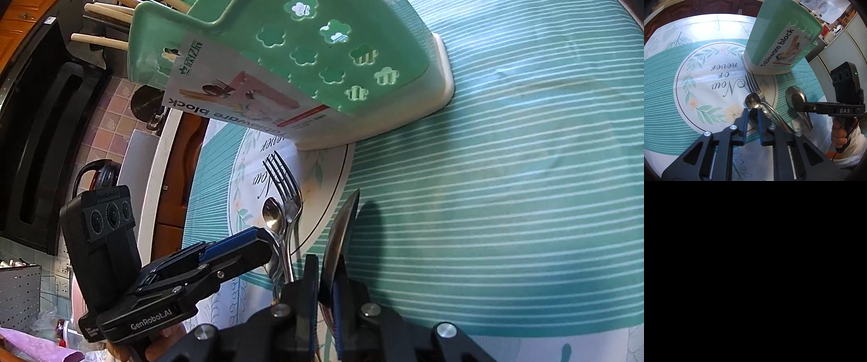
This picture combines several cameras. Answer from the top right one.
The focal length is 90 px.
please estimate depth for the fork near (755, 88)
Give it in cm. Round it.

Estimated at 15 centimetres.

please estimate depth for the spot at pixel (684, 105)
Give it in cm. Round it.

Estimated at 9 centimetres.

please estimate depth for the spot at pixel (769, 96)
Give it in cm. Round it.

Estimated at 15 centimetres.

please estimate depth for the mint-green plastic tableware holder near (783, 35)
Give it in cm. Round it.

Estimated at 8 centimetres.

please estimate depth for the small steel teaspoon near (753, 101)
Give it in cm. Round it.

Estimated at 12 centimetres.

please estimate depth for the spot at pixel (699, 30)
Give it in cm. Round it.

Estimated at 16 centimetres.

